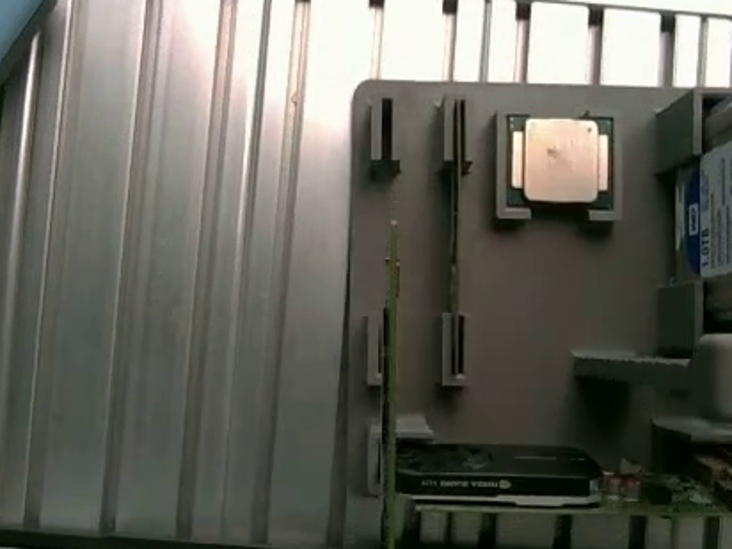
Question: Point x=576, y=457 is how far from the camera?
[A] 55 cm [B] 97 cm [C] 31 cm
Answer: [C]

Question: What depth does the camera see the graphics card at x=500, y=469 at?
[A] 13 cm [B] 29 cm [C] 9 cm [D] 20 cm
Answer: [B]

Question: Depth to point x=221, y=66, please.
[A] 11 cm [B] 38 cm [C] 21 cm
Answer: [B]

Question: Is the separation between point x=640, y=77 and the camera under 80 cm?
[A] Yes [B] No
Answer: [A]

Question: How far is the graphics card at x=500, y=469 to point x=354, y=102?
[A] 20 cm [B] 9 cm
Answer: [A]

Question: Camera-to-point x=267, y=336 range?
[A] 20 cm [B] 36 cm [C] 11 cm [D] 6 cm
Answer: [B]

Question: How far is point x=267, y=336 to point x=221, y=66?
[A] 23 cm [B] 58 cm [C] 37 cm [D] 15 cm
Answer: [D]

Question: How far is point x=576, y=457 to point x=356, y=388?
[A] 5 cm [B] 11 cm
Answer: [B]

